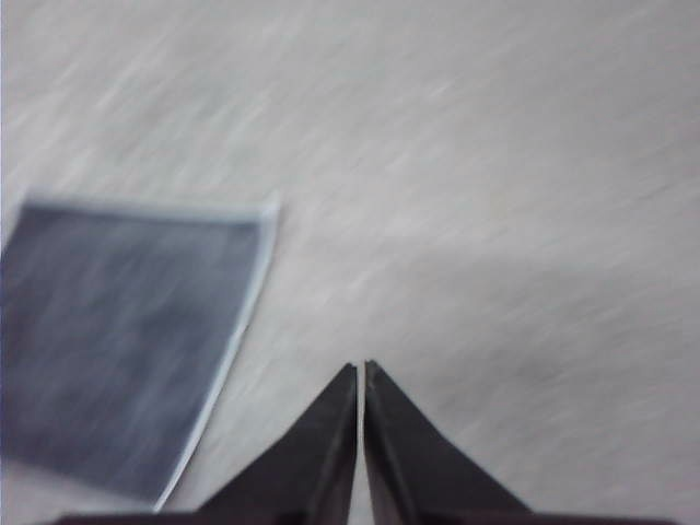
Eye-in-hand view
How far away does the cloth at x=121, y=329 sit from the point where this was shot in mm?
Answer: Seen from the camera, the cloth at x=121, y=329 lies at a depth of 377 millimetres.
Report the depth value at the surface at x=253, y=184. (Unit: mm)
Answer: From where the picture was taken, the surface at x=253, y=184 is about 428 millimetres away.
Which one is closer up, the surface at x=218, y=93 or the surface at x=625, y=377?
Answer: Comparing the surface at x=218, y=93 with the surface at x=625, y=377, the nearer to the camera is the surface at x=625, y=377.
